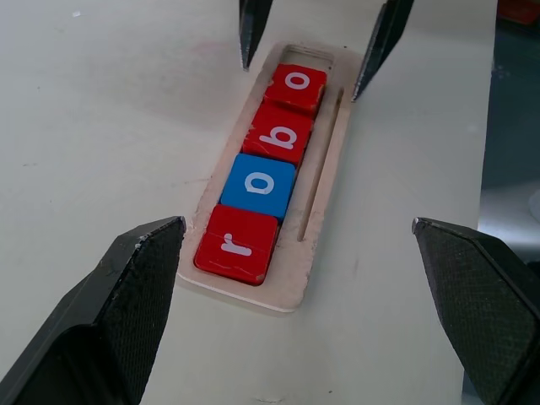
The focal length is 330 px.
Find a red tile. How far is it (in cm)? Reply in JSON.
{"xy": [237, 242], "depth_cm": 14.6}
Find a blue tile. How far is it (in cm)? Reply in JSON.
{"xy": [259, 181], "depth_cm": 16.1}
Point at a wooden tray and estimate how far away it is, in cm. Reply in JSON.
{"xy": [280, 293], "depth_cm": 14.2}
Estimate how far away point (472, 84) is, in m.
0.218
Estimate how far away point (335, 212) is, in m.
0.167
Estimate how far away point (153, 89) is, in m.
0.200
